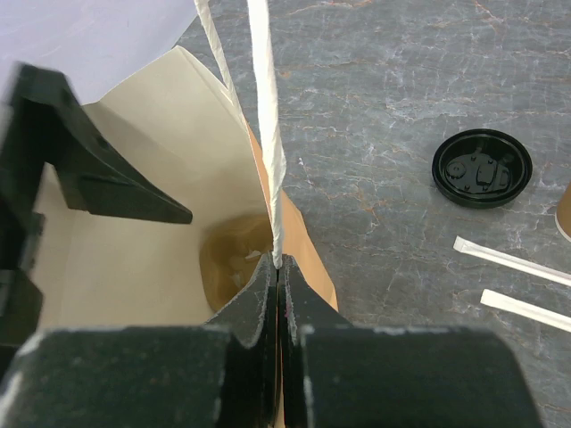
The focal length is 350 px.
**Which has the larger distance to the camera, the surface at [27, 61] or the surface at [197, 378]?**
The surface at [27, 61].

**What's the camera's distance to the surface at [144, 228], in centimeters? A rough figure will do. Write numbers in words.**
Thirty centimetres.

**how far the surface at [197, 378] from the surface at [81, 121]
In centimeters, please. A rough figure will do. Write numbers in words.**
Eighteen centimetres.

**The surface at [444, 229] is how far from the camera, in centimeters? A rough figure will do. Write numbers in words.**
Thirty-seven centimetres.

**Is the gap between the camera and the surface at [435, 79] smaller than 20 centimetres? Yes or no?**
No.

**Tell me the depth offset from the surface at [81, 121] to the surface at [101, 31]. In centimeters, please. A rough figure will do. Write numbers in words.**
Forty-four centimetres.

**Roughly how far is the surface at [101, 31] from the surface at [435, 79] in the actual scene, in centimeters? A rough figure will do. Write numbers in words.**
Fifty-seven centimetres.

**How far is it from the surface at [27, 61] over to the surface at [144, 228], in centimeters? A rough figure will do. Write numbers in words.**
Forty-six centimetres.

